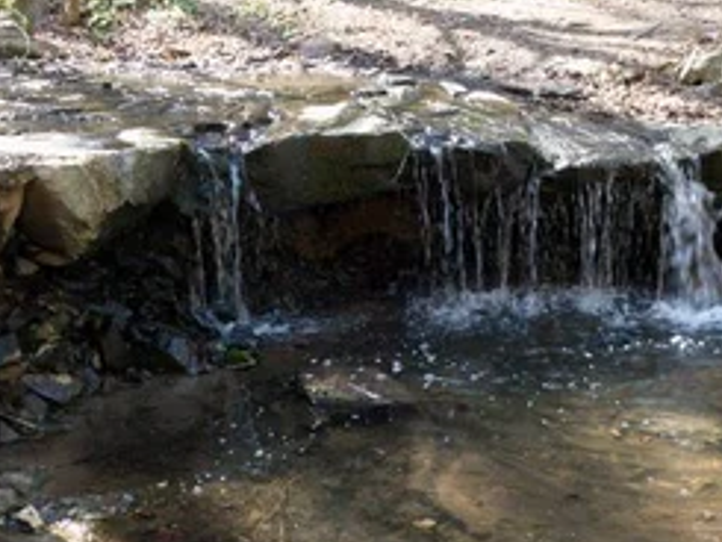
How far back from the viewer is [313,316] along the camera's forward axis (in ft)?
25.9

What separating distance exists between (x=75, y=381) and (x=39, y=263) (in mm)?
669

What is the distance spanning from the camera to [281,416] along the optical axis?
6.43 metres

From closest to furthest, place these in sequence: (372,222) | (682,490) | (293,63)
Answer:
1. (682,490)
2. (372,222)
3. (293,63)

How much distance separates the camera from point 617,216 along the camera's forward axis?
7.85m

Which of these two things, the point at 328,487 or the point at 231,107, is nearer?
the point at 328,487

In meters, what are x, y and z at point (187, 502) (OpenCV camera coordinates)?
(-0.70, 0.93, 5.55)

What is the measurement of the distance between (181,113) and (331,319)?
1.56 meters

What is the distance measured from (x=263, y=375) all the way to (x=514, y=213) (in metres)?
1.85

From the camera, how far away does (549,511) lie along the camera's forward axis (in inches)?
209

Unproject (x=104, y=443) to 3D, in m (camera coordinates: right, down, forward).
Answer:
(-1.14, 0.77, 6.16)

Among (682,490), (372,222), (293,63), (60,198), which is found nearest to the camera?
(682,490)

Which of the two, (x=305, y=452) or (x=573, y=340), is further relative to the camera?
(x=573, y=340)

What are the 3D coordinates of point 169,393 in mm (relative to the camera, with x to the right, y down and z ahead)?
(-939, 602, 6777)

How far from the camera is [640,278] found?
808 centimetres

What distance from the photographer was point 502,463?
580cm

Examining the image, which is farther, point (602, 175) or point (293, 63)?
point (293, 63)

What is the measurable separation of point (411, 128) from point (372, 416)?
2.10m

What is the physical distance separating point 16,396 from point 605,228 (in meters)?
3.46

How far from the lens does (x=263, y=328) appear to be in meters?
7.70

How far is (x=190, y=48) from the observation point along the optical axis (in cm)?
1029

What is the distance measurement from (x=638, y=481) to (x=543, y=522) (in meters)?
0.60

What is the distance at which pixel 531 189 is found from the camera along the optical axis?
780 cm
